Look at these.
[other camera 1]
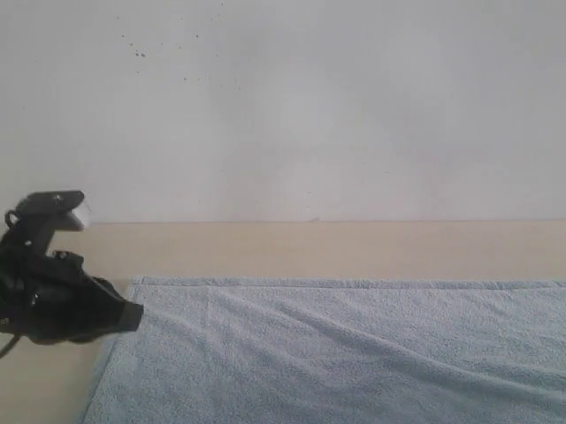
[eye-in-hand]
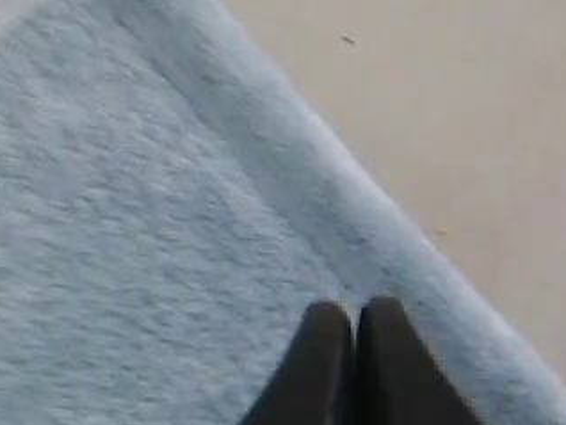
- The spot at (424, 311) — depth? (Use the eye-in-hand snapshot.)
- 21.8 centimeters.
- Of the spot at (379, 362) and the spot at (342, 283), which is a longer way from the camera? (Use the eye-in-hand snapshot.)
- The spot at (342, 283).
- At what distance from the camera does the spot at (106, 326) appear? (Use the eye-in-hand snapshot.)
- 23.8 centimeters.
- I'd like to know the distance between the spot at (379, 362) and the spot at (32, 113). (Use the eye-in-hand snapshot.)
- 17.2 centimeters.
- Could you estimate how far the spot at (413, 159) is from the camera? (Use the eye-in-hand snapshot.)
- 22.1 centimeters.
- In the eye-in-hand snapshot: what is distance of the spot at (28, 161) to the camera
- 24.5 centimeters.
